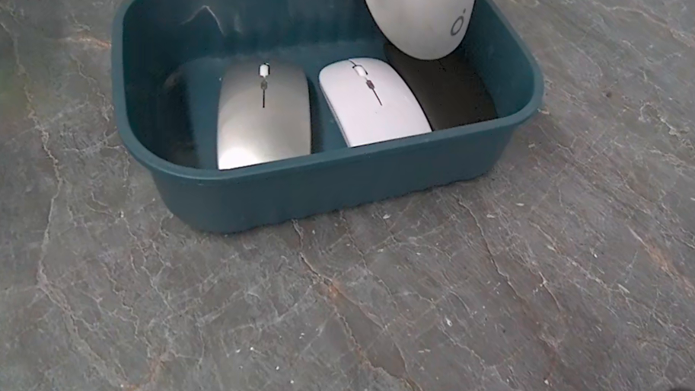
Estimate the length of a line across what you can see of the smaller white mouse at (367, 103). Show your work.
Physical span ≈ 5.4 cm
Edges: (336, 118), (405, 86)
Span in the image = √((405 - 336)² + (118 - 86)²) = 76 px
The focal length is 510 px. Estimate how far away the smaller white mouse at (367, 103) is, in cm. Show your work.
Depth = focal length × physical span / span in the image = 510 × 5.4 / 76 = 36.2 cm
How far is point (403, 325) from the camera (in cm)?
27.8
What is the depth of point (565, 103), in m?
0.424
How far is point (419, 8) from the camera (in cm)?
25.9
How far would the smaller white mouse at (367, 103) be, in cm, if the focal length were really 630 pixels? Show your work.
Depth = focal length × physical span / span in the image = 630 × 5.4 / 76 = 44.8 cm
